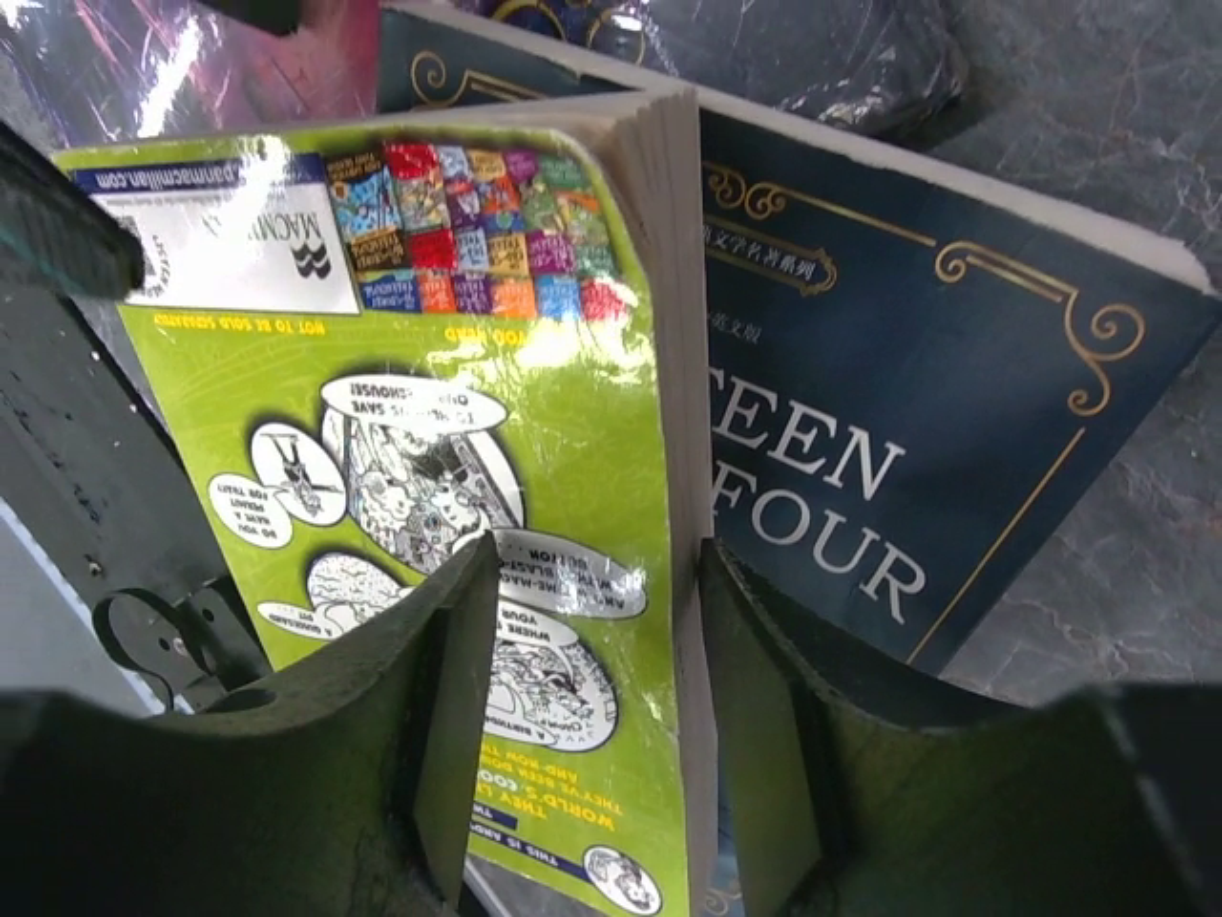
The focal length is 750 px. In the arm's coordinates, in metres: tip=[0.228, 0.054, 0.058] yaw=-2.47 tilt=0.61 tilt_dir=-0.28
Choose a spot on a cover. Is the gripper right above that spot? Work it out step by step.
Cover: at (413, 363)
Spot straight below the gripper: (597, 564)
Gap right in the picture ≈ -0.030 m
Gap up in the picture ≈ 0.041 m
Picture right, in the arm's axes = (cos(yaw), sin(yaw)) = (cos(-2.47), sin(-2.47)) = (-0.783, -0.622)
Picture up, in the arm's axes = (-sin(yaw), cos(yaw)) = (0.622, -0.783)
Move = gap right * picture right + gap up * picture up = -0.030 * (-0.783, -0.622) + 0.041 * (0.622, -0.783) = (0.049, -0.013) m
Goal = tip + move = (0.228, 0.054) + (0.049, -0.013) = (0.277, 0.041) m
Length of the move = sqrt(0.049^2 + (-0.013)^2) = 0.051 m
Lined up (within 0.02 m)? 0.051 >= 0.02, so no
